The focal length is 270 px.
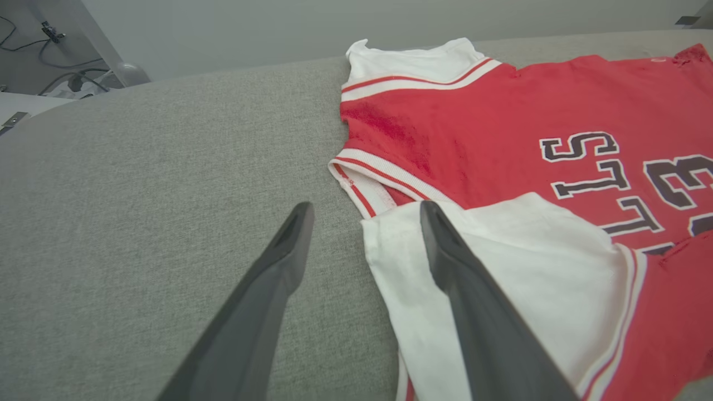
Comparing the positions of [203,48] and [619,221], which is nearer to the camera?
[619,221]

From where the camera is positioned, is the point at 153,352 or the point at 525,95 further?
the point at 525,95

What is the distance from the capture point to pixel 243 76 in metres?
0.240

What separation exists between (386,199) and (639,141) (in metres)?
0.215

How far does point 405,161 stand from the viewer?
0.182 meters

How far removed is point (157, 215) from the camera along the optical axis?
0.164 meters

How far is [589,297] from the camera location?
0.419 ft

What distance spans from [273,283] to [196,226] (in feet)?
0.378

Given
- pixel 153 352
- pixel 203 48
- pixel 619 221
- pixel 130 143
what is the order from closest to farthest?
pixel 153 352, pixel 619 221, pixel 130 143, pixel 203 48

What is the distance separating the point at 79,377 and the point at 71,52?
3.868ft

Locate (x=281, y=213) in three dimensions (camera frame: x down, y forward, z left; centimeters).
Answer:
(1.3, 16.5, 4.5)

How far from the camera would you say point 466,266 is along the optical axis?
0.074m

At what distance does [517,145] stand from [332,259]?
0.154m

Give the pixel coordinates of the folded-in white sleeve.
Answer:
(501, 250)

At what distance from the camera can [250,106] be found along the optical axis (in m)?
0.218

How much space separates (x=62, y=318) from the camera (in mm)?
133

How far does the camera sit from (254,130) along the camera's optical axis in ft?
0.665

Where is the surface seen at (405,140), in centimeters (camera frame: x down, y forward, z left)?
(-3.6, 19.3, -3.6)
